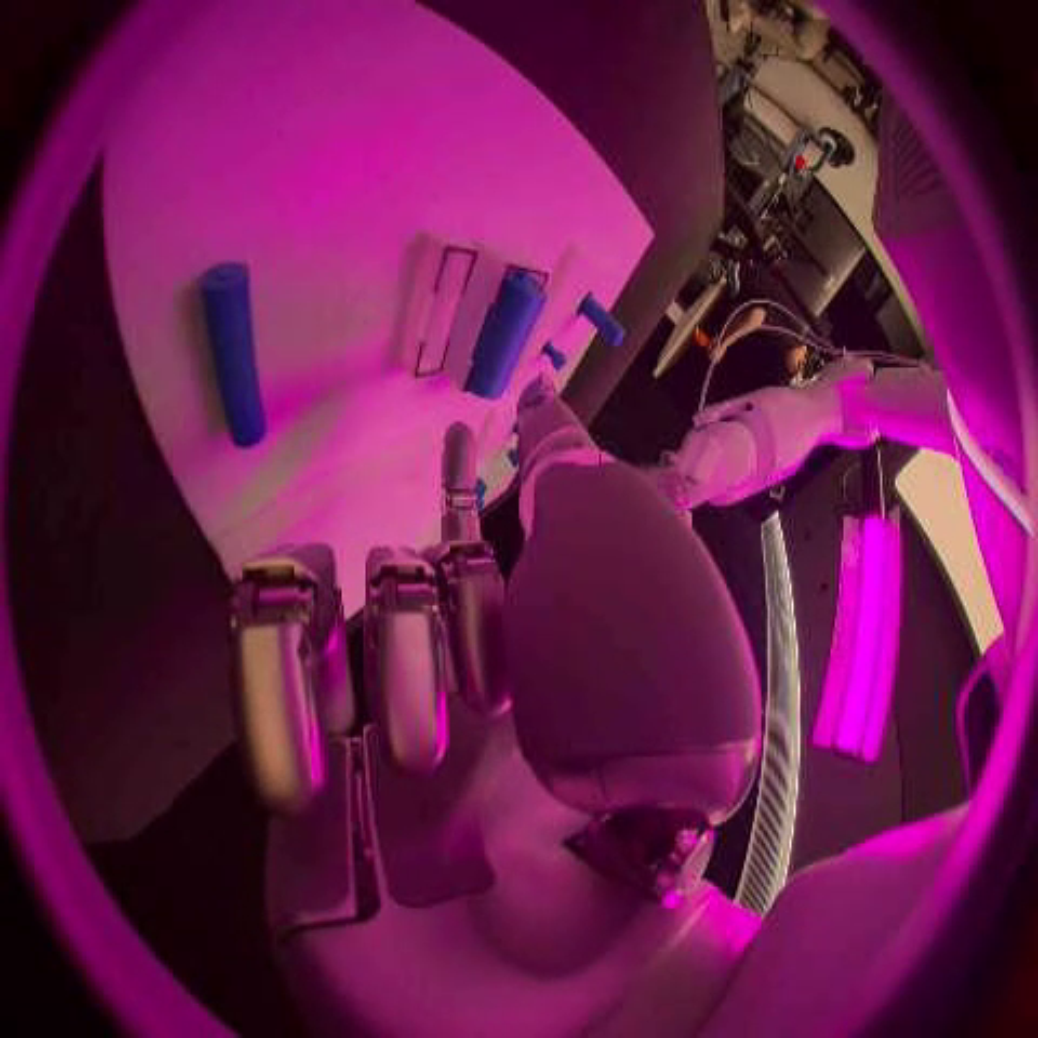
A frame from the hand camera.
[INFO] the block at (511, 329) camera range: 0.141 m
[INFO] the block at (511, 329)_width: 0.024 m
